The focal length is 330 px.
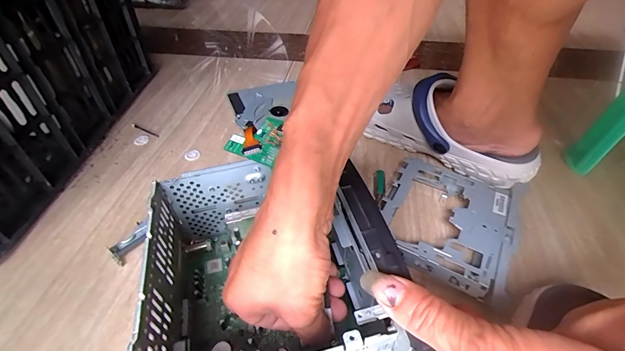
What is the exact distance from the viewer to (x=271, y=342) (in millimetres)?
284

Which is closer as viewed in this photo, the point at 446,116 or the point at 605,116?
the point at 446,116

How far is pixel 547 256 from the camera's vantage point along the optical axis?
35.9 cm

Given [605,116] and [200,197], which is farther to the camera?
[605,116]

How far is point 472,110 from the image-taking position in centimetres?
36.3

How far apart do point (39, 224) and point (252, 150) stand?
0.946ft

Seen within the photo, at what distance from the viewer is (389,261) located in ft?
0.702

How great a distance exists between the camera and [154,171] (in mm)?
457

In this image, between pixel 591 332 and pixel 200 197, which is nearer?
pixel 591 332

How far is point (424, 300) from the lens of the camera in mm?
176

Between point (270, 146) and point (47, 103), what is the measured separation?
32.1cm

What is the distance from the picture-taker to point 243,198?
0.340 meters

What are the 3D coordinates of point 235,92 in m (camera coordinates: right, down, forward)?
(-0.138, -0.149, 0.595)

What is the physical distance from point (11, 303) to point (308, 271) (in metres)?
0.316

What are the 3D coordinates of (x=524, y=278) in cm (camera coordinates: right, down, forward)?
(21.7, 10.6, 34.0)

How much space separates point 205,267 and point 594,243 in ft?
1.408

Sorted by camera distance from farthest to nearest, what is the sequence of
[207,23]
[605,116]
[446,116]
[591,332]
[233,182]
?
1. [207,23]
2. [605,116]
3. [446,116]
4. [233,182]
5. [591,332]

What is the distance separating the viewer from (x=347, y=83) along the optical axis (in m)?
0.213

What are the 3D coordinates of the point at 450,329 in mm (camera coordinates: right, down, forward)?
(67, 75, 161)

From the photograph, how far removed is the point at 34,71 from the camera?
40.0cm

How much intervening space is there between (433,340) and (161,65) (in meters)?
0.706

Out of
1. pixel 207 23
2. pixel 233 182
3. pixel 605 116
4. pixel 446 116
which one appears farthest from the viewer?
pixel 207 23

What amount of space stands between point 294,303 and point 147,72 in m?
0.599
